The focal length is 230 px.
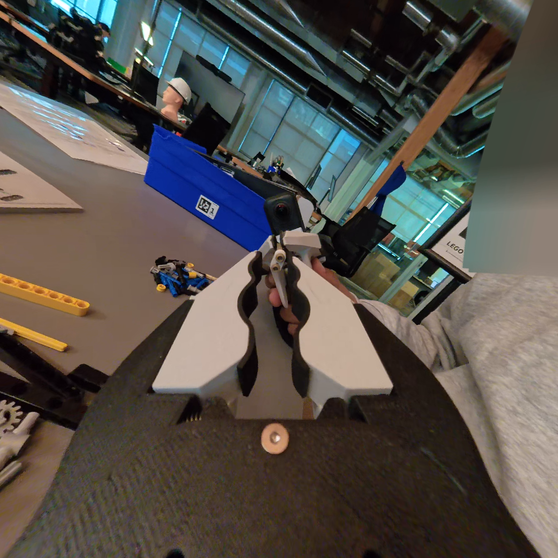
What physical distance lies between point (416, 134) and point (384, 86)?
1895 mm

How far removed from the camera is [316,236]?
0.212 m

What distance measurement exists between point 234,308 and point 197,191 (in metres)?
0.411

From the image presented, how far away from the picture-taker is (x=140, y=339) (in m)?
0.175

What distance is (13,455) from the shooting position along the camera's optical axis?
0.095m

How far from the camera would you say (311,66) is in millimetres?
4316

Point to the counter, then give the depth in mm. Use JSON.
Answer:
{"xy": [126, 229], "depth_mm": 285}

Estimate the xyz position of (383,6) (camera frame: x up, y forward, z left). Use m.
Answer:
(3.243, 2.789, -1.248)

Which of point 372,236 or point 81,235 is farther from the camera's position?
point 372,236

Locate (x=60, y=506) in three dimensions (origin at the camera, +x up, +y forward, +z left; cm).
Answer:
(-4.3, 4.4, 4.1)

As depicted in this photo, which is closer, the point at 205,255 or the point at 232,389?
the point at 232,389

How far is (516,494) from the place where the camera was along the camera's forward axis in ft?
0.473

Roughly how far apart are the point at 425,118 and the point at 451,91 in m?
0.279

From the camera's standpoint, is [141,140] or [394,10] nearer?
[141,140]

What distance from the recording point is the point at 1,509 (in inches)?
3.39

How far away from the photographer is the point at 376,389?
6.4 cm

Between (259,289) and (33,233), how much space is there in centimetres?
24.4

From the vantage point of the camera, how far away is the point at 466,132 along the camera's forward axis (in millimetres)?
3096
